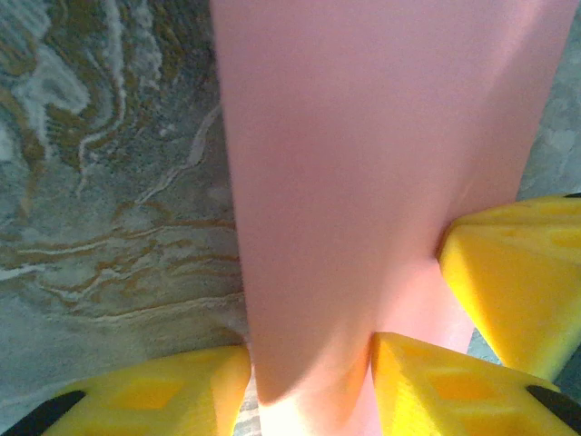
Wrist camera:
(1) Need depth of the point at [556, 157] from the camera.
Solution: 11.0 cm
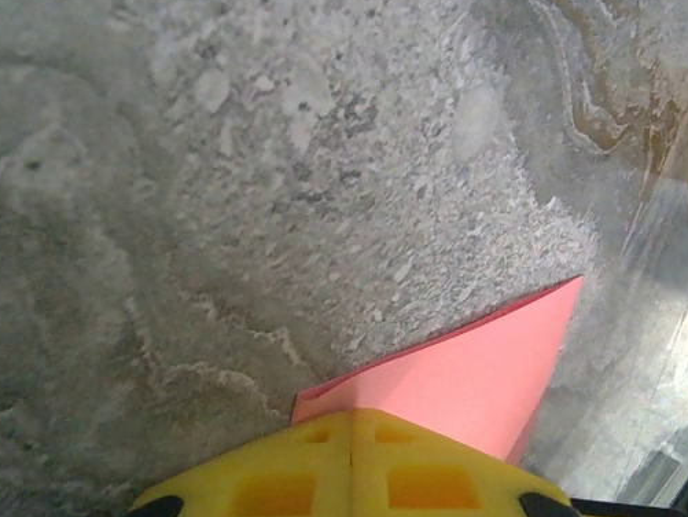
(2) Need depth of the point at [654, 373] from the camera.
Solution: 26.8 cm
